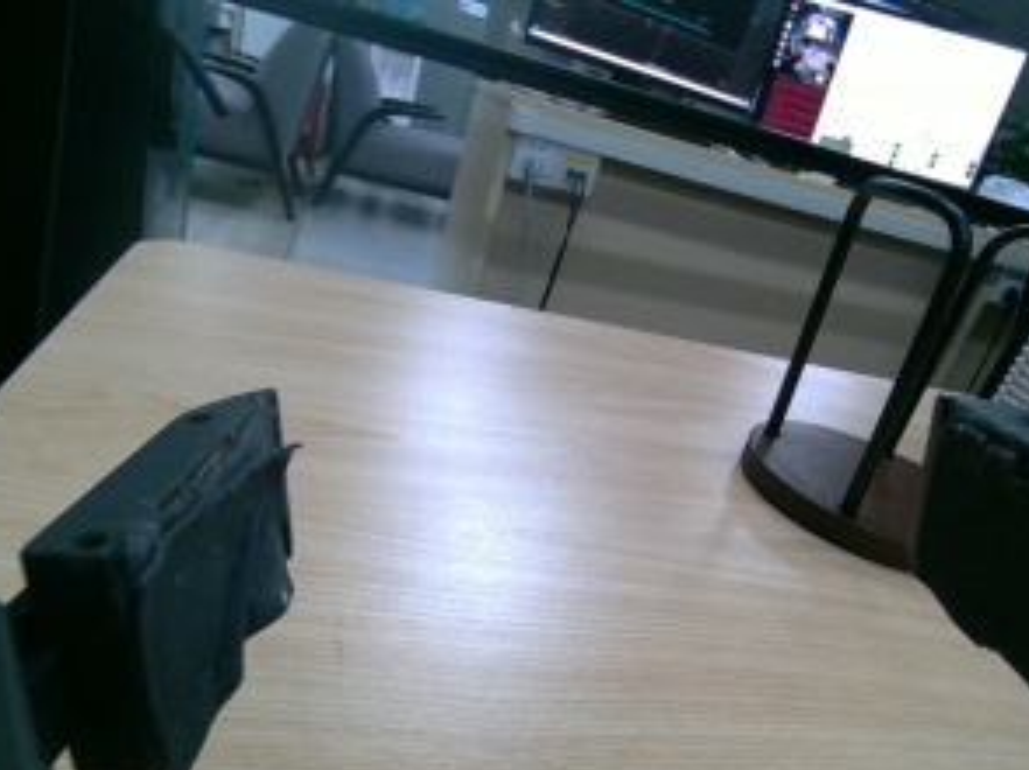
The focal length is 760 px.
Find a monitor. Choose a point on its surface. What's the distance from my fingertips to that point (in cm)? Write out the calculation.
Where the fingertips would meet: at (594, 462), depth ~ 11.2 cm
Monitor: at (887, 89), depth ~ 184.6 cm
Forward = object depth - fingertip depth = 184.6 - 11.2 = 173.4 cm
Right of the fingertips ~ 88.7 cm
Down from the fingertips ~ -81.2 cm
Distance = sqrt(forward**2 + right**2 + down**2) = sqrt(173.4**2 + 88.7**2 + (-81.2)**2) = 211.0 cm
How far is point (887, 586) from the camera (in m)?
0.27
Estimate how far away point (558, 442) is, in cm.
30.7
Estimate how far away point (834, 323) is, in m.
1.74
